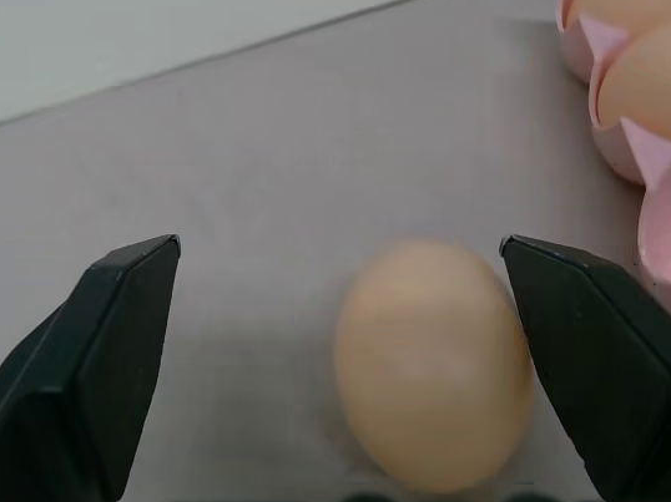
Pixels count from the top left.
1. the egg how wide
Best guess: 3.5 centimeters.
